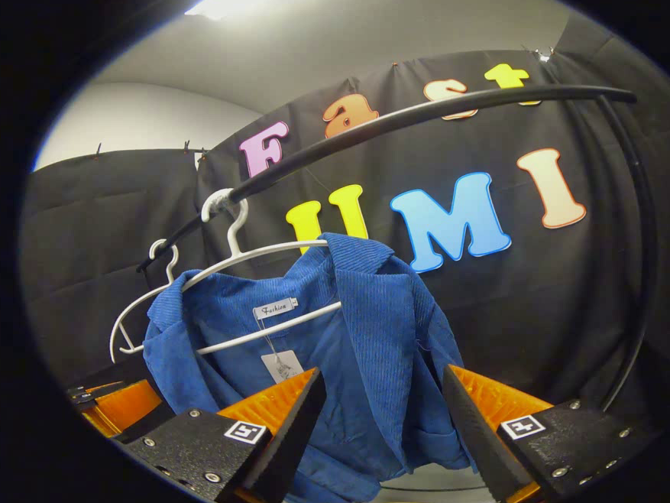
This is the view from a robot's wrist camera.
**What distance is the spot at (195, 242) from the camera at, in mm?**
1192 mm

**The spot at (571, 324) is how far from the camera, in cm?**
50.2 cm

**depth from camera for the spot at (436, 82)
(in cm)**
70.5 cm

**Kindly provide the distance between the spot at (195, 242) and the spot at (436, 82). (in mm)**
1447 mm

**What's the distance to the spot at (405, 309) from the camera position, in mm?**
250 mm

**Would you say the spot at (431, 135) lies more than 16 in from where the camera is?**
yes

